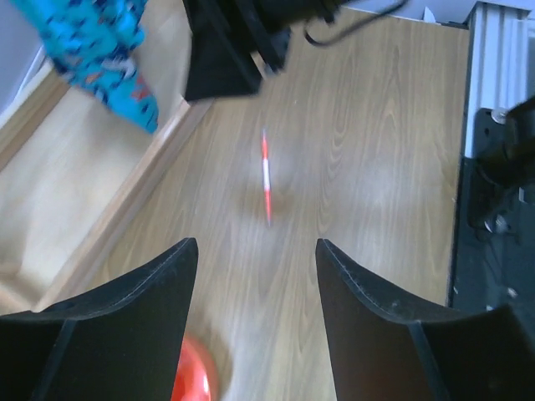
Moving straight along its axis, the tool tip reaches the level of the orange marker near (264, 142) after 0.324 meters.
